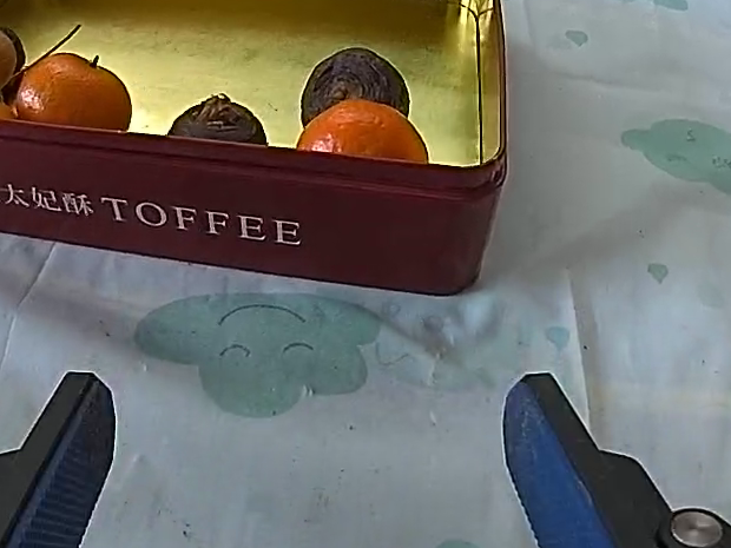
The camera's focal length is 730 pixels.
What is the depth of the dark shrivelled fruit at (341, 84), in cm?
26.3
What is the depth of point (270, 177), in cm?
19.6
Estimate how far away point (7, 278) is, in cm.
22.2
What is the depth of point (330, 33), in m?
0.321
